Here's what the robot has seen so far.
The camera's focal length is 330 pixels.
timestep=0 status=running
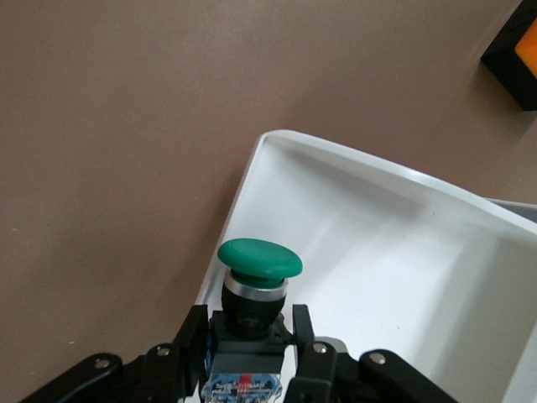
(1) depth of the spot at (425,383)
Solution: 9.4cm
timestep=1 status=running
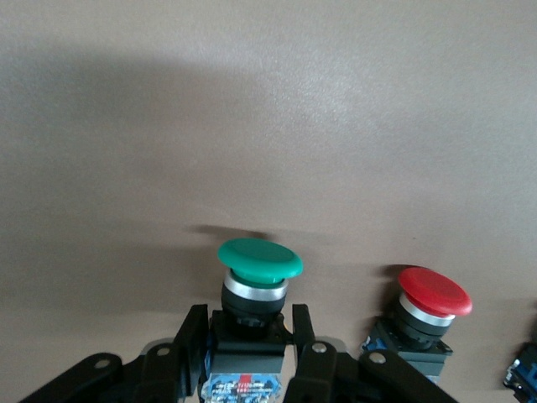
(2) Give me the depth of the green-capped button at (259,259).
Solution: 13.2cm
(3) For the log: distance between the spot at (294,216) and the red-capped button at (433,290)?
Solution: 8.4cm
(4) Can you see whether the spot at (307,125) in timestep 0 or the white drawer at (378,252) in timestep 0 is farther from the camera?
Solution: the spot at (307,125) in timestep 0
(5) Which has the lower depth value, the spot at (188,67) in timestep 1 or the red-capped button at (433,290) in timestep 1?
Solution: the spot at (188,67) in timestep 1
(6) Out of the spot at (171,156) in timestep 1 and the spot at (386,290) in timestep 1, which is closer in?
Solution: the spot at (171,156) in timestep 1
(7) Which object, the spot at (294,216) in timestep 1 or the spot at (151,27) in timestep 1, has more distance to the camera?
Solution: the spot at (294,216) in timestep 1
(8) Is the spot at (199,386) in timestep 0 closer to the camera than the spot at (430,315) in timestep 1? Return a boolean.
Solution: true
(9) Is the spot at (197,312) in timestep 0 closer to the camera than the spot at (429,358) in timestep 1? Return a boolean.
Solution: true
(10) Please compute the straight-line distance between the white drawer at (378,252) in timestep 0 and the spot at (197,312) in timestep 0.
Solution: 11.6cm
